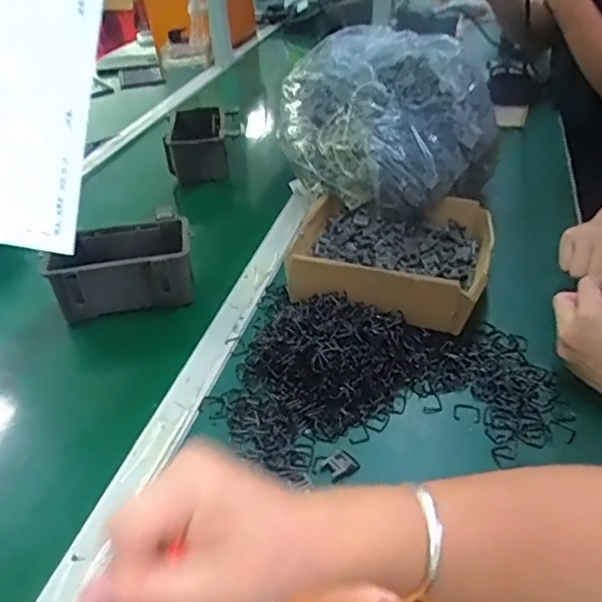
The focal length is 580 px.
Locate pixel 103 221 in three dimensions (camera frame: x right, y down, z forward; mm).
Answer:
(-377, -152, 1106)

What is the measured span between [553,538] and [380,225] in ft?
1.68

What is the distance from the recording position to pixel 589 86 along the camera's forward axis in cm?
99.5

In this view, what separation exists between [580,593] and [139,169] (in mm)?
1026

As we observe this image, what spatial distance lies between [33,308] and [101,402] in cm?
15.9

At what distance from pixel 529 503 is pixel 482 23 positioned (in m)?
1.41

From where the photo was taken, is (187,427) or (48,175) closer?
(48,175)

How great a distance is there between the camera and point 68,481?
80.6cm

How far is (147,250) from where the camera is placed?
0.76 metres

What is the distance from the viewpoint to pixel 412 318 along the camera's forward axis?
2.190 ft

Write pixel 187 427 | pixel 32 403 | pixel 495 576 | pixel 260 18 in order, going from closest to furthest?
pixel 495 576 < pixel 187 427 < pixel 32 403 < pixel 260 18

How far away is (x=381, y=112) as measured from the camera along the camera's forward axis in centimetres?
76.4

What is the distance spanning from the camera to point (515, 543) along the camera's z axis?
0.31 metres

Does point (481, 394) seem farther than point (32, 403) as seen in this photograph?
No

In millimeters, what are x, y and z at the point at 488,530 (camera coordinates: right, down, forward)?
(100, 122, 309)

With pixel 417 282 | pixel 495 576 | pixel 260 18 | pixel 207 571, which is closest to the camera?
pixel 207 571

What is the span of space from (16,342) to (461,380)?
1.909 ft

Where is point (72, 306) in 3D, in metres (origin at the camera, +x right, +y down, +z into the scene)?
(-0.275, 0.007, 0.699)

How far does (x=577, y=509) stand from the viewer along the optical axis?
31.5 cm

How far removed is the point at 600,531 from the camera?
0.31m

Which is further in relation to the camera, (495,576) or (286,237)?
(286,237)

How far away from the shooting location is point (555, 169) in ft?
3.06

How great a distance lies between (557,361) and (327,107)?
1.456 ft
